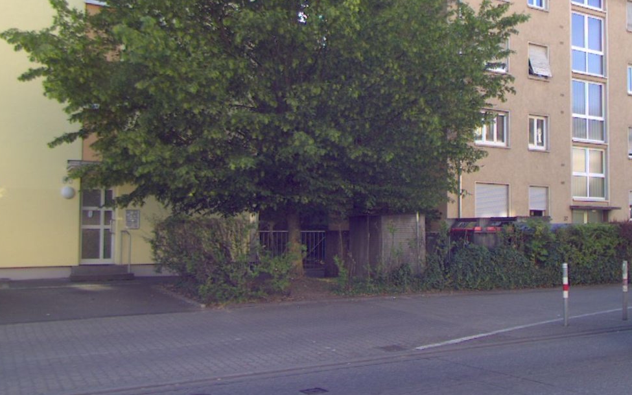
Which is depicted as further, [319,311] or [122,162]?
[122,162]

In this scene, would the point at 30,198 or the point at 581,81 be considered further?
the point at 581,81

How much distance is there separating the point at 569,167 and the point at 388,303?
17658mm

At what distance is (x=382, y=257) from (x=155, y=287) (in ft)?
18.0

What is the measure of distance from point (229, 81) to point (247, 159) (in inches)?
70.4

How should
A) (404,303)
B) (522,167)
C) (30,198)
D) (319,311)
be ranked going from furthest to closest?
(522,167) > (30,198) > (404,303) > (319,311)

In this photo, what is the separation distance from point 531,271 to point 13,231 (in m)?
12.8

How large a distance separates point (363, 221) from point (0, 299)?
8.26 metres

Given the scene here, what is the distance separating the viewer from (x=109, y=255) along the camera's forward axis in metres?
17.8

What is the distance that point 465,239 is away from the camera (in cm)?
1407

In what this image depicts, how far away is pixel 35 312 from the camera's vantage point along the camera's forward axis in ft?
33.5

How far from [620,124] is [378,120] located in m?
18.6

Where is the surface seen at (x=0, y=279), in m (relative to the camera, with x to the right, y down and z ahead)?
(-7.00, 1.76, 14.66)

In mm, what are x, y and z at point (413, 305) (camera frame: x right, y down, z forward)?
(1674, 1788, 10865)

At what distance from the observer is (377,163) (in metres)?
13.9

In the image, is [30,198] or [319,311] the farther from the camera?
[30,198]

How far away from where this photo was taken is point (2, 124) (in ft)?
54.2

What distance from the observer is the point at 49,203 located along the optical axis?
55.5 feet

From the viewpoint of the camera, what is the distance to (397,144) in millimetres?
11687

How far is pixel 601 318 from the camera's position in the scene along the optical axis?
9.64m

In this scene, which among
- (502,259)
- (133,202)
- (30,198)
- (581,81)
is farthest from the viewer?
(581,81)

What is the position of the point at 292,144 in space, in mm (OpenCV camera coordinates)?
(-360, -827, 10313)

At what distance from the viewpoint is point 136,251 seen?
58.6 ft
